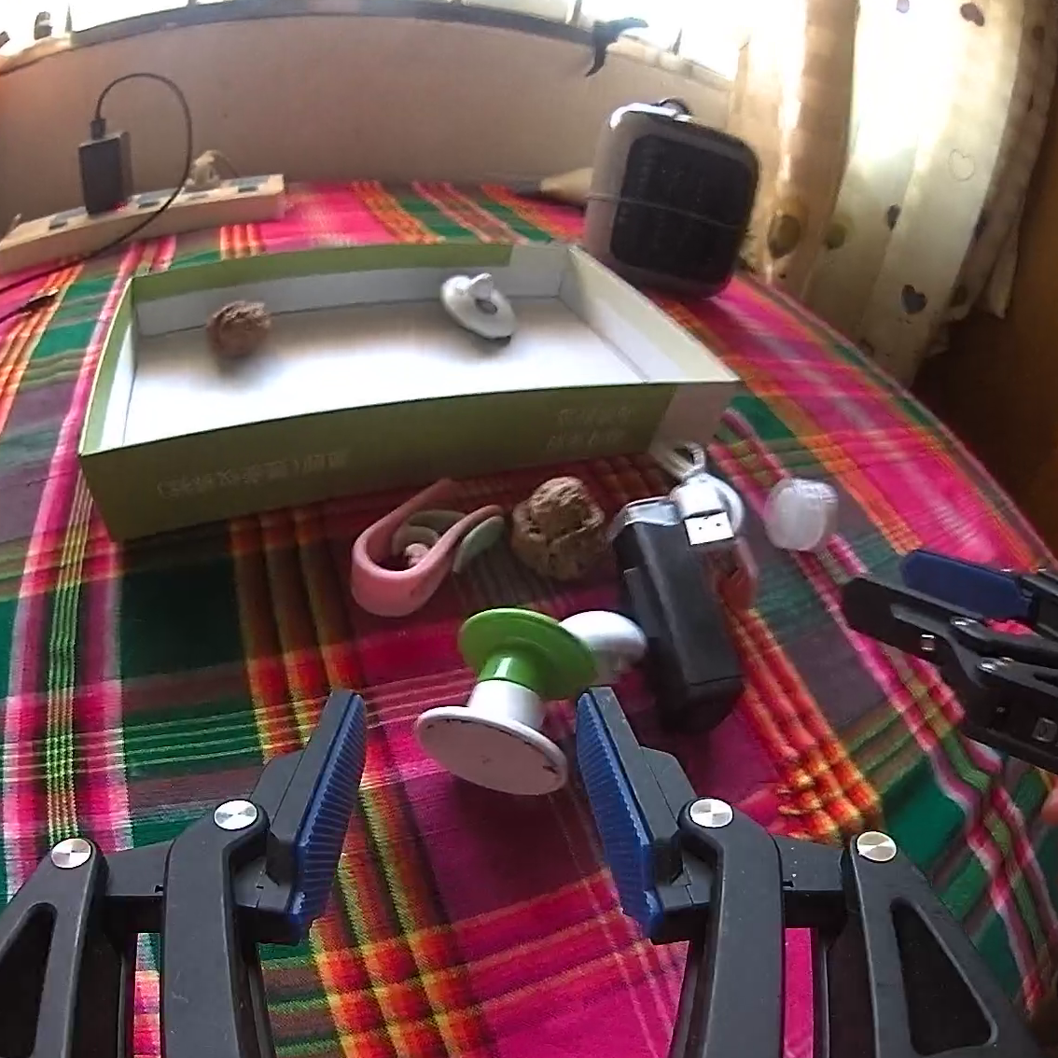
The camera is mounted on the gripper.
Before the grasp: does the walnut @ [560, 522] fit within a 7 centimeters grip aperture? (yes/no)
Yes

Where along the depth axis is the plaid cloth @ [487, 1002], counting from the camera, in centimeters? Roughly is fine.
10 centimeters

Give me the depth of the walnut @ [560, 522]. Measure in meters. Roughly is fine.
0.16 meters

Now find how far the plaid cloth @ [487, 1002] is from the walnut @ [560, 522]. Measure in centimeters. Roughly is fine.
12 centimeters

